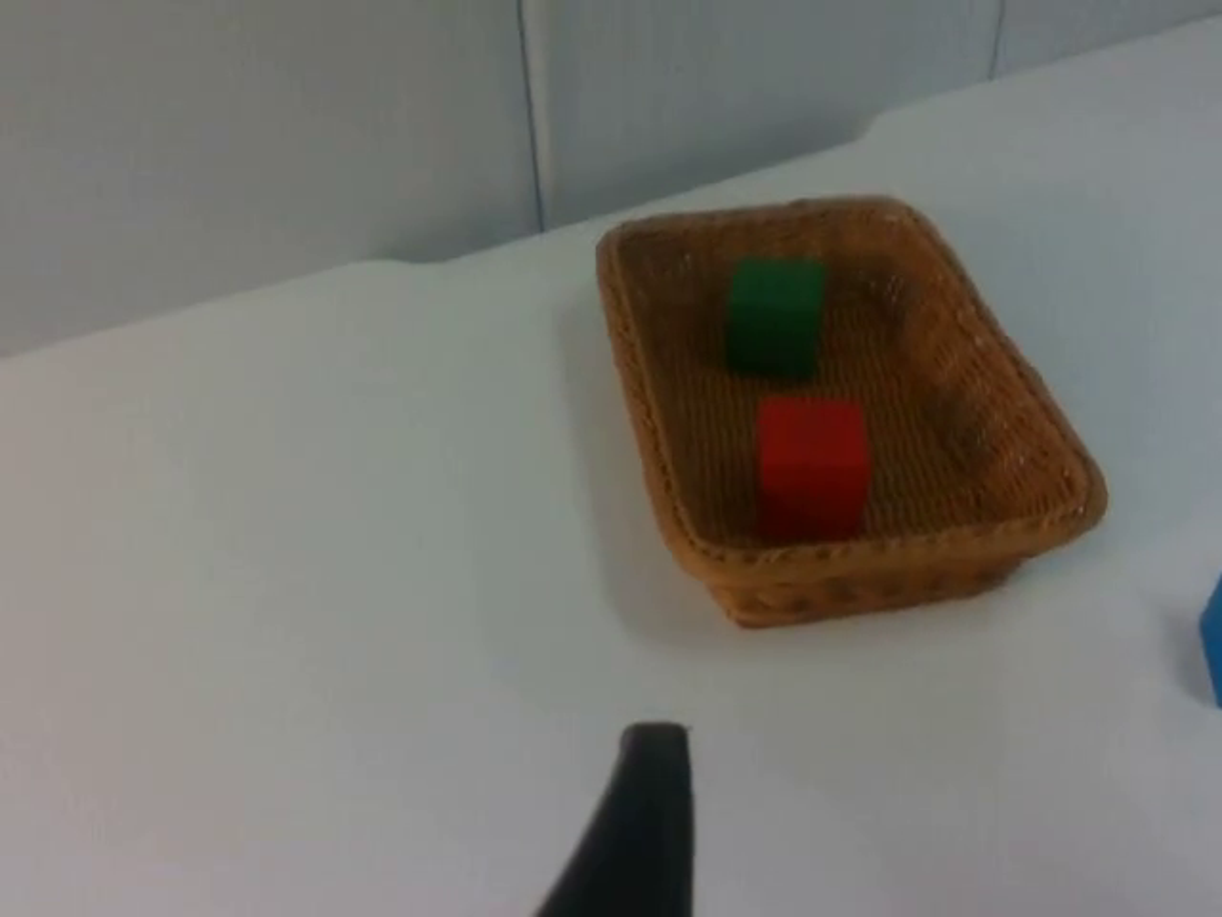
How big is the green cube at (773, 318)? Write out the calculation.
Physical size ≈ 6.3 cm
Opposite edges: (769, 375), (779, 260)
Size in the image = √((779 - 769)² + (375 - 260)²) = 115 px
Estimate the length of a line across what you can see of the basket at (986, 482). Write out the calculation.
Physical size ≈ 19.7 cm
Opposite edges: (639, 447), (1017, 355)
Size in the image = √((1017 - 639)² + (447 - 355)²) = 389 px
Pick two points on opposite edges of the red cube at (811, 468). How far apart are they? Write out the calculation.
Physical size ≈ 5.0 cm
Opposite edges: (757, 468), (869, 468)
Size in the image = 869 - 757 = 112 px
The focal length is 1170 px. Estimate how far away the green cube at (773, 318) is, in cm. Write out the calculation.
Distance from the camera = focal length × physical size / size in the image = 1170 × 6.3 / 115 = 64.1 cm
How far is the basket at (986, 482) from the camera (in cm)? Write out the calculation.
Distance from the camera = focal length × physical size / size in the image = 1170 × 19.7 / 389 = 59.3 cm
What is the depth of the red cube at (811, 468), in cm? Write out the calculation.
Distance from the camera = focal length × physical size / size in the image = 1170 × 5.0 / 112 = 52.2 cm
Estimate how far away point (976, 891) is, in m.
0.446
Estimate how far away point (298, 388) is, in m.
0.682
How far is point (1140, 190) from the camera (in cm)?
82.1
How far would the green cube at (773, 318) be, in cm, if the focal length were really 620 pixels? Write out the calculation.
Distance from the camera = focal length × physical size / size in the image = 620 × 6.3 / 115 = 34.0 cm
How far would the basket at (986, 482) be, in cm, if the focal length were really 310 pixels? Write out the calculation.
Distance from the camera = focal length × physical size / size in the image = 310 × 19.7 / 389 = 15.7 cm
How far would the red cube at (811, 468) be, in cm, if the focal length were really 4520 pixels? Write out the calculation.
Distance from the camera = focal length × physical size / size in the image = 4520 × 5.0 / 112 = 201.8 cm
